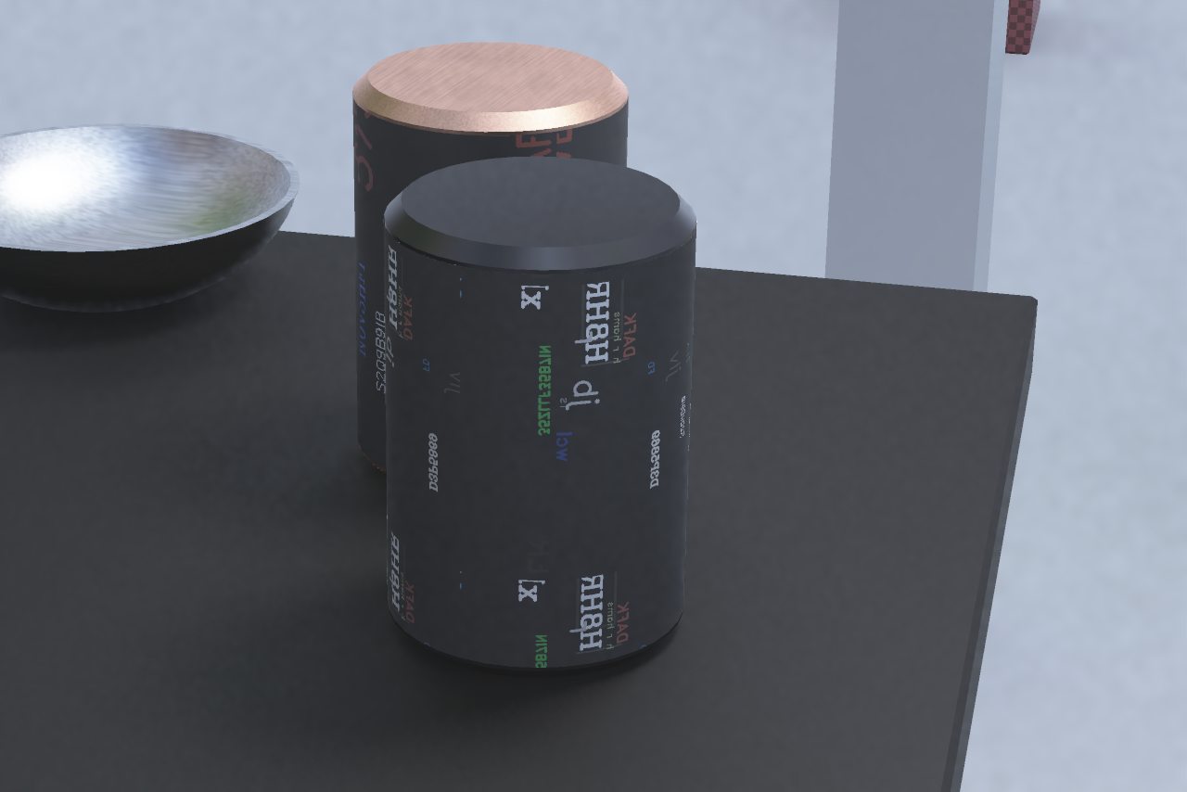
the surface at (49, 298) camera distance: 89 centimeters
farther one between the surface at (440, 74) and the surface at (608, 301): the surface at (440, 74)
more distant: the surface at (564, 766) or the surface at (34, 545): the surface at (34, 545)
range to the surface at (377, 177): 77 centimeters
